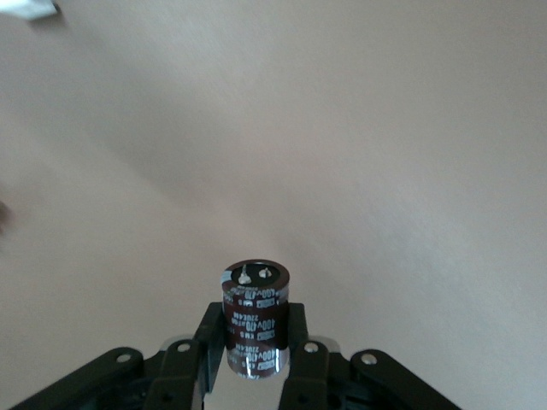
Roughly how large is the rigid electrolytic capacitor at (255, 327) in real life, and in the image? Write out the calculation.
Actual size ≈ 5.1 cm
Opposite edges: (255, 260), (255, 378)
Size in pixels = 378 - 260 = 118 px
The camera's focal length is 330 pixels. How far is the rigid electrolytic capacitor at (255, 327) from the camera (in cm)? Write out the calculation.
Distance = focal length * actual size / size in pixels = 330 * 5.1 / 118 = 14.3 cm
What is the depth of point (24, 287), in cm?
29.3
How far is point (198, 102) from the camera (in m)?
0.253
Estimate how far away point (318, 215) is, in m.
0.280
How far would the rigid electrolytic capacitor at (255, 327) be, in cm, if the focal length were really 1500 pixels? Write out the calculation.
Distance = focal length * actual size / size in pixels = 1500 * 5.1 / 118 = 64.8 cm
